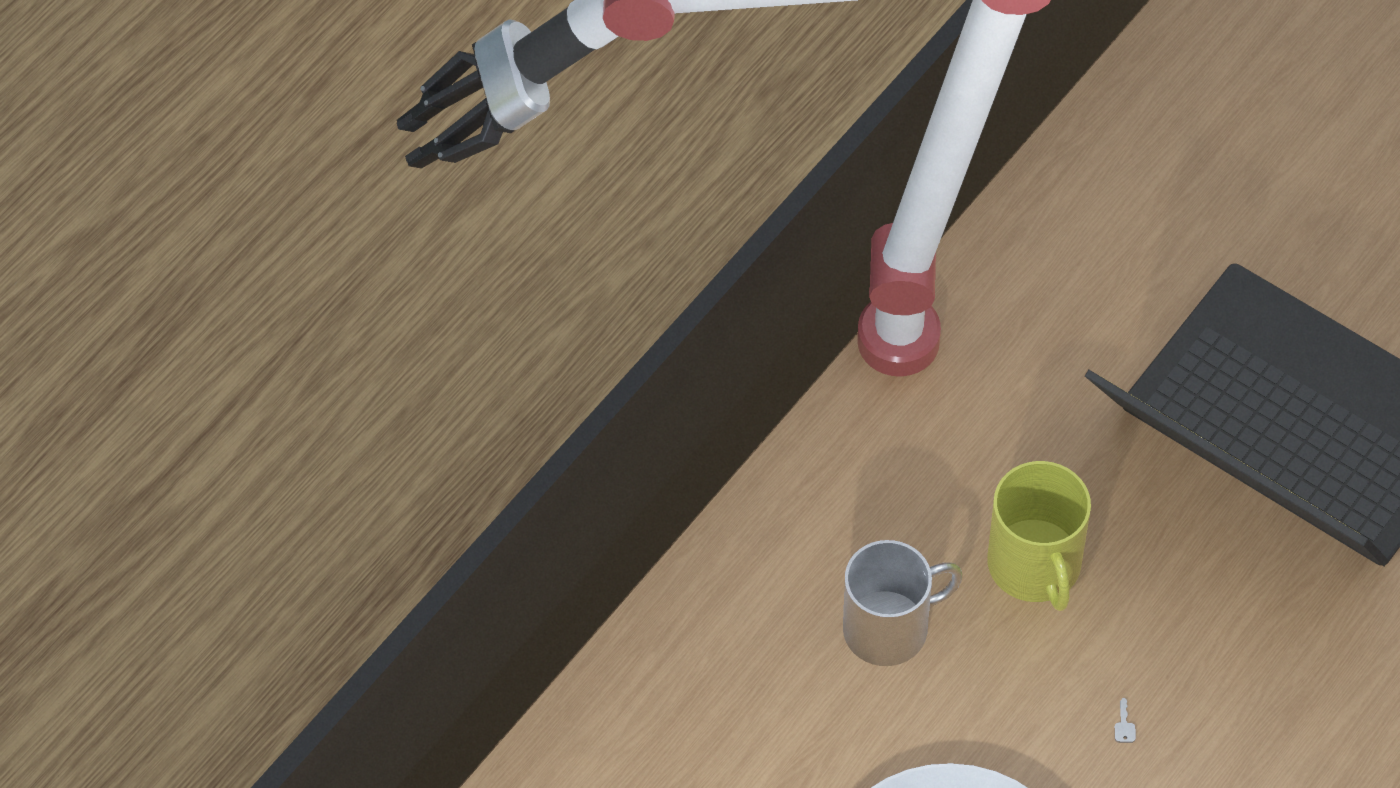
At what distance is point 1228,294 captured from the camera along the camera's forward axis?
3583 mm

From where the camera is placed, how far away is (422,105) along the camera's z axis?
3.30 meters

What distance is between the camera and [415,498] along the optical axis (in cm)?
450.1

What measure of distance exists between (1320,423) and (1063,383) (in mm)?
257

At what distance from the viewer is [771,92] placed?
15.802ft

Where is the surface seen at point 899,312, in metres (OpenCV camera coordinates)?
(0.195, -0.080, 3.459)

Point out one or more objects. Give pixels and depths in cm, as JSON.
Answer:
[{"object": "key", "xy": [1124, 726], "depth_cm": 334.8}, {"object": "laptop", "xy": [1282, 408], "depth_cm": 351.4}]

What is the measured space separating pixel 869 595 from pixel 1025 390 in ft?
0.93

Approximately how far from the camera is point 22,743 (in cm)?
433.3

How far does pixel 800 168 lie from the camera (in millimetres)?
4752

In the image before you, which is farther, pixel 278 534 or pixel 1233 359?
pixel 278 534

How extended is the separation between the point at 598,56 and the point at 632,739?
1.70 m

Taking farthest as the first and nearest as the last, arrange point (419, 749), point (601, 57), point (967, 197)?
1. point (601, 57)
2. point (967, 197)
3. point (419, 749)

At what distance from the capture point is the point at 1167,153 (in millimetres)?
3688

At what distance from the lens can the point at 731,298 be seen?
345.2cm

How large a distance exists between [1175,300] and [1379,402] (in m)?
0.23

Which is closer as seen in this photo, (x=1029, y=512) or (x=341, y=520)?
(x=1029, y=512)

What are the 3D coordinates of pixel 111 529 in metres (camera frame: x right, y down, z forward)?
(-0.746, 0.172, 4.485)
